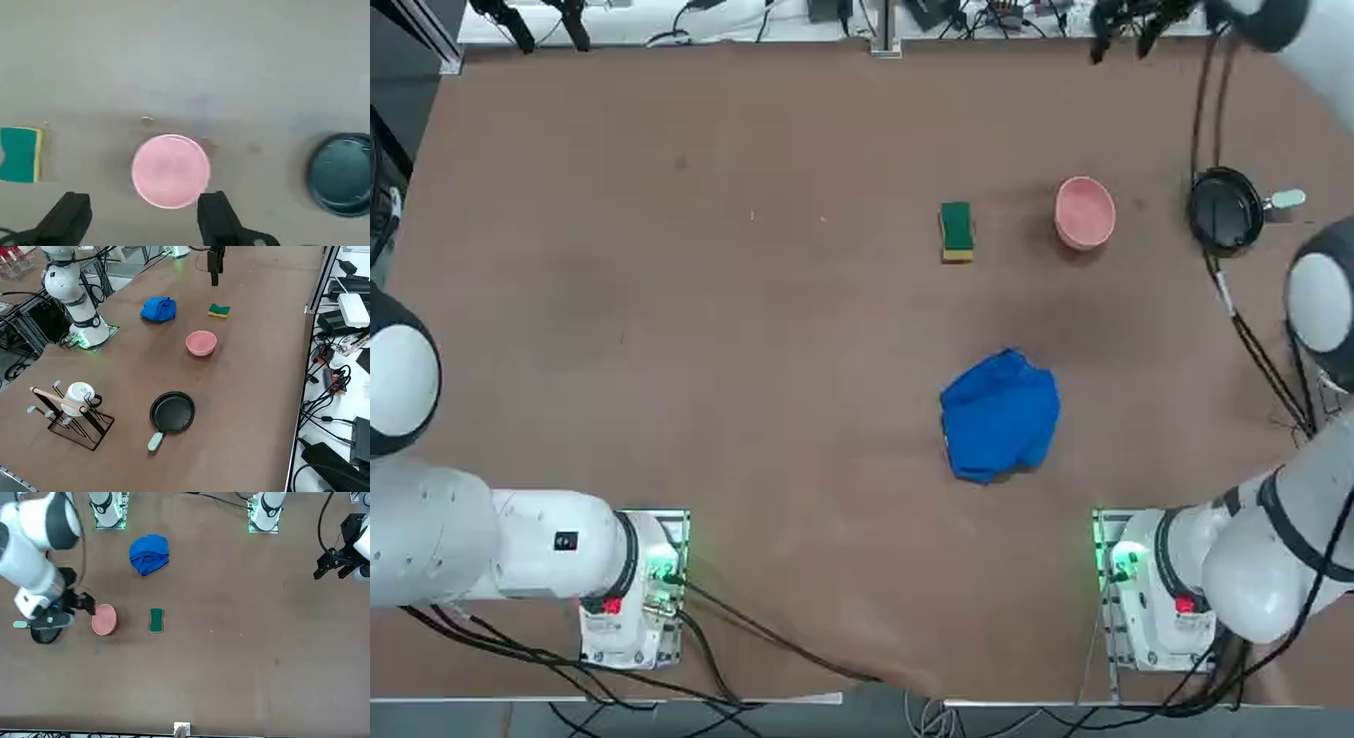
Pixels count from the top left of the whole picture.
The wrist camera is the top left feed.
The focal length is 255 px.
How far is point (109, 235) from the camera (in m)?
0.51
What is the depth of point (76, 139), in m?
0.49
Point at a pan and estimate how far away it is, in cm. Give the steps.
Pixel: (344, 174)
Edge pixels: (338, 133), (338, 216)
Size in pixels = 216 - 133 = 83 px
Actual size ≈ 16.0 cm
Distance = focal length · actual size / size in pixels = 255 · 16.0 / 83 = 49.2 cm
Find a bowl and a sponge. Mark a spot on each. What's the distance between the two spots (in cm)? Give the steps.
Bowl: at (170, 170), depth ≈ 47.7 cm
Sponge: at (20, 154), depth ≈ 47.3 cm
Offset across the image ≈ 28.3 cm
Depth offset = 47.7 - 47.3 = 0.4 cm
Distance = √(offset across the image² + depth offset²) = √(28.3² + 0.4²) = 28.3 cm
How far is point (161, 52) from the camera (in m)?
0.47
